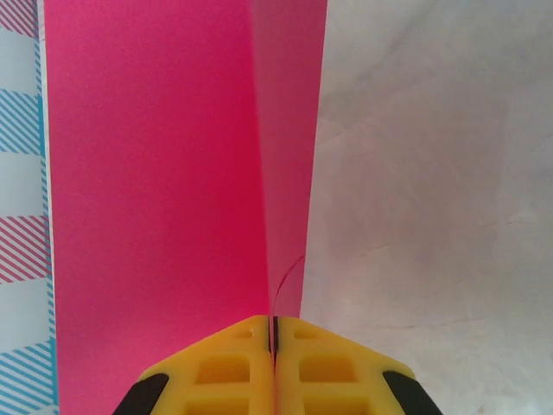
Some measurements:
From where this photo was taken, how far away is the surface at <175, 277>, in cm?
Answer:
12.6 cm.
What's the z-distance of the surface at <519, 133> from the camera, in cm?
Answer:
11.4 cm.
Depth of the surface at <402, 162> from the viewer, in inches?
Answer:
5.5 in.
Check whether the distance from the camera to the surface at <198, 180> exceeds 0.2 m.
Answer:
Nope.
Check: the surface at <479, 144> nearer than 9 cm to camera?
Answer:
Nope.
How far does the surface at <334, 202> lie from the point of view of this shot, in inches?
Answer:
6.3 in.
